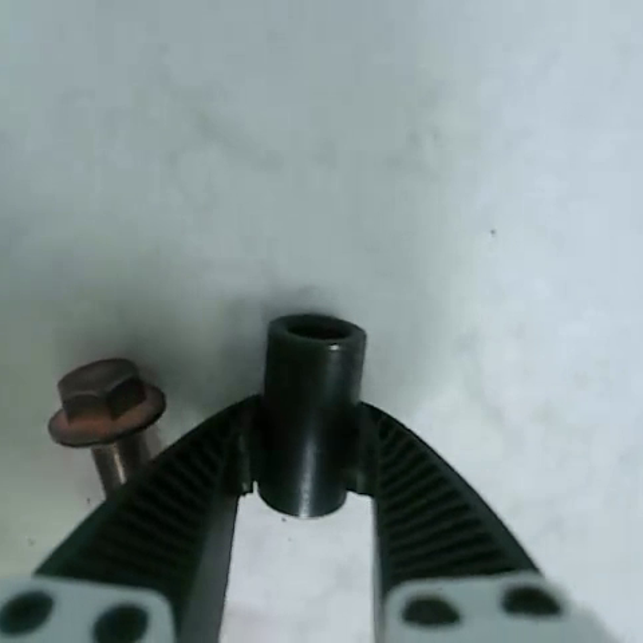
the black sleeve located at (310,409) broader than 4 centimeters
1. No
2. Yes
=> 1
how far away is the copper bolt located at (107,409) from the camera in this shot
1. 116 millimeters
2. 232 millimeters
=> 1
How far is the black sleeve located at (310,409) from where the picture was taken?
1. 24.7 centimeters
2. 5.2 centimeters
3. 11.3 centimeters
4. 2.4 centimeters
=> 3
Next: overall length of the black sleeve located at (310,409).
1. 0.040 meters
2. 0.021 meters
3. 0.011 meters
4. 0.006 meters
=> 1
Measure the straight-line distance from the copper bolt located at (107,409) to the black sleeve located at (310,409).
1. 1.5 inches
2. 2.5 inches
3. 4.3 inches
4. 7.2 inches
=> 1
